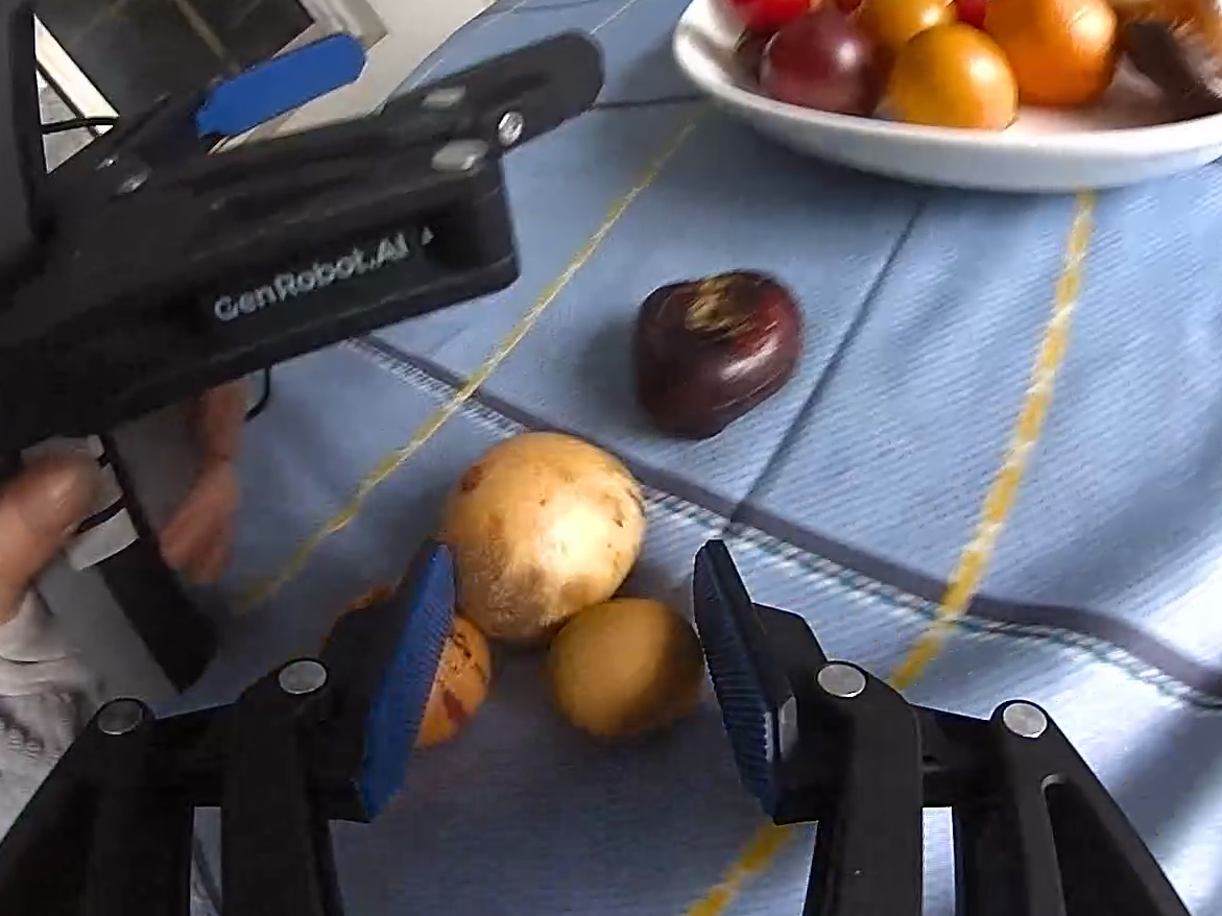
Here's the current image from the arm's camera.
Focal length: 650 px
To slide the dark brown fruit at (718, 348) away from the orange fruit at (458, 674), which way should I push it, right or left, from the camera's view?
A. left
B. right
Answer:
B.
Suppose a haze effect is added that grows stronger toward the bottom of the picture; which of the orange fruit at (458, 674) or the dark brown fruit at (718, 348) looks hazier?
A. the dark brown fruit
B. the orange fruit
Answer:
B.
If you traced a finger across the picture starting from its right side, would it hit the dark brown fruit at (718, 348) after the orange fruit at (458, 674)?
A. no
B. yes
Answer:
A.
